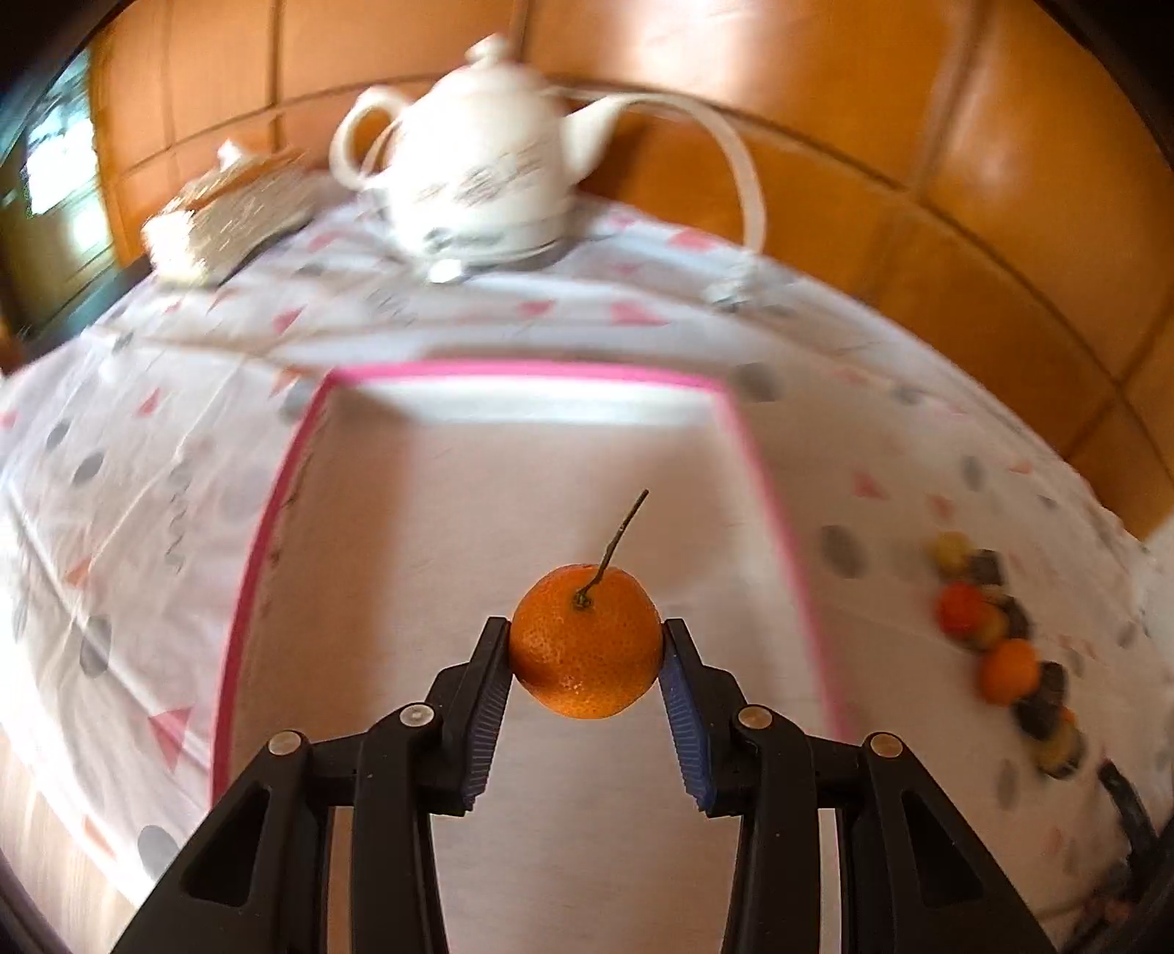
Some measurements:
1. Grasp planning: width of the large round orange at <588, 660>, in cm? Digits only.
3.6
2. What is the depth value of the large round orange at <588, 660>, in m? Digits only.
0.094
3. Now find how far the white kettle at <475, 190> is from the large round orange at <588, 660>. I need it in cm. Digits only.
29.6
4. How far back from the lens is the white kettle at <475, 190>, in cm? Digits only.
24.0
